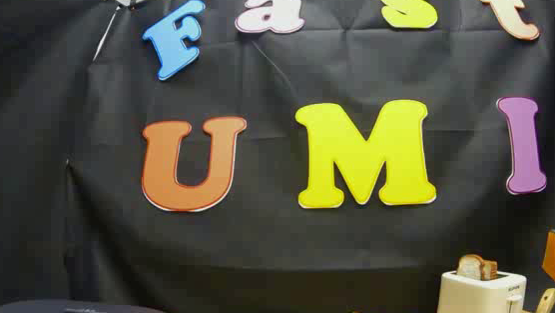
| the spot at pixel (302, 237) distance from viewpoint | 28.1 inches |
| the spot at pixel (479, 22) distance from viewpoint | 29.0 inches |
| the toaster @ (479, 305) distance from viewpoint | 17.0 inches |
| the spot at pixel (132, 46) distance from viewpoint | 40.1 inches |
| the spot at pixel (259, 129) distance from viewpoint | 32.4 inches |
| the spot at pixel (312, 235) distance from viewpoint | 28.1 inches |
